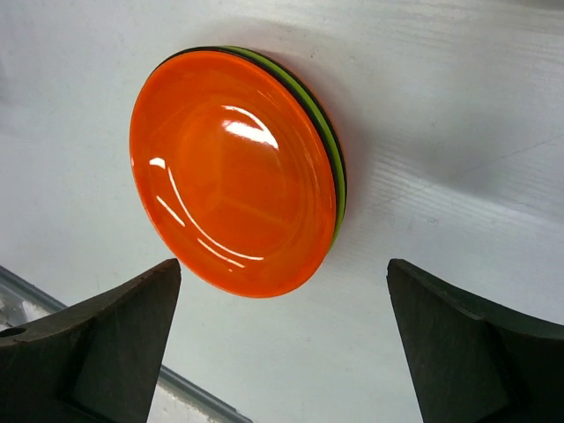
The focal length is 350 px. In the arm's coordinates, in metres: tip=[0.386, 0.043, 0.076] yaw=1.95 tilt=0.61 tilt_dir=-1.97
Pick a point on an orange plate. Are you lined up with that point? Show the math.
Orange plate: pixel (230, 162)
Going straight down, the gripper lands at: (325, 219)
Gap right in the picture ≈ -0.073 m
Gap up in the picture ≈ 0.019 m
Picture right, in the arm's axes = (cos(yaw), sin(yaw)) = (cos(1.95), sin(1.95)) = (-0.370, 0.929)
Picture up, in the arm's axes = (-sin(yaw), cos(yaw)) = (-0.929, -0.370)
Move = gap right * picture right + gap up * picture up = -0.073 * (-0.370, 0.929) + 0.019 * (-0.929, -0.370) = (0.009, -0.075) m
New position = tip + move = (0.386, 0.043) + (0.009, -0.075) = (0.395, -0.032) m
Distance to move = sqrt(0.009^2 + (-0.075)^2) = 0.076 m
Lined up (within 0.02 m)? 0.076 >= 0.02, so no
